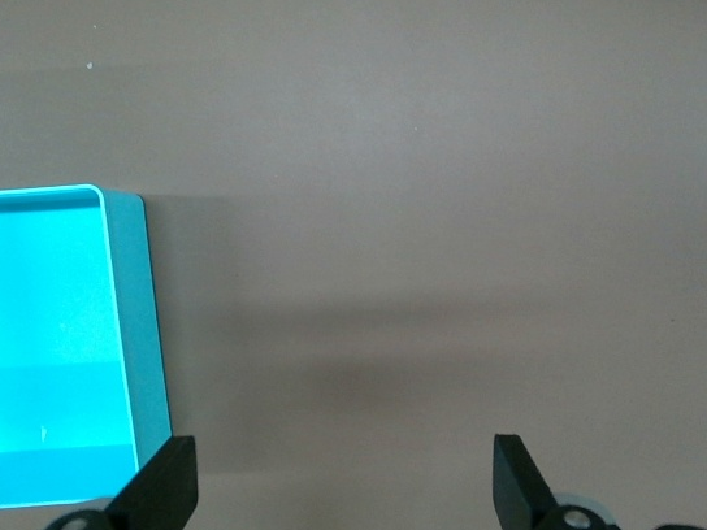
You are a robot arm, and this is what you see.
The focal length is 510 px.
How far does the camera sit from the spot at pixel 681,426? Answer in a sentence.
=> The range from the camera to the spot at pixel 681,426 is 23.4 inches.
How distant is the spot at pixel 74,340 from the spot at pixel 625,205? Answer in a sentence.
=> distance from the spot at pixel 625,205 to the spot at pixel 74,340 is roughly 26.0 inches
What distance is there between the spot at pixel 424,243 and the spot at pixel 651,134? Answer in a sentence.
=> Between the spot at pixel 424,243 and the spot at pixel 651,134, the distance is 11.1 inches.
